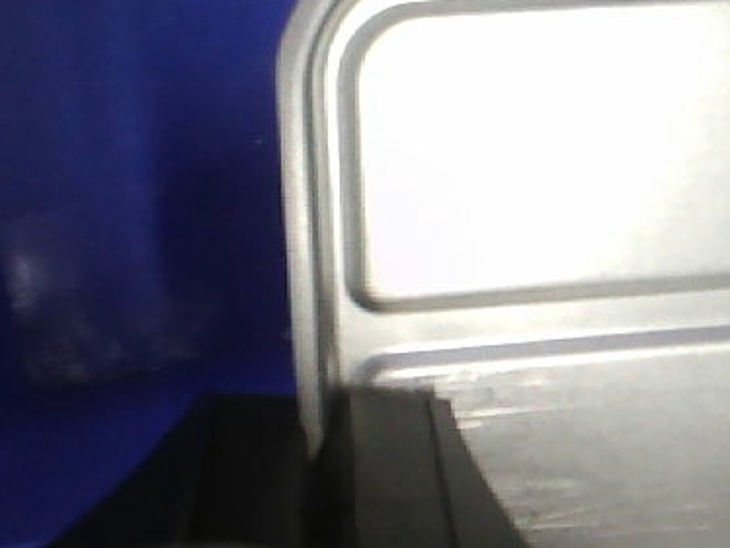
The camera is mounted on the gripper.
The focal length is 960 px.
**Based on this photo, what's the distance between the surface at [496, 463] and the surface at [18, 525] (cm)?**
9.0

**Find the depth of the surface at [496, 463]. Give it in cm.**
13.0

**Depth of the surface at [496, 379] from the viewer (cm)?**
13.0

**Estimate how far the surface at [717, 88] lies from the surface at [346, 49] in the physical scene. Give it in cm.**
4.8

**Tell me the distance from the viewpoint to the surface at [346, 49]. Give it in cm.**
11.4

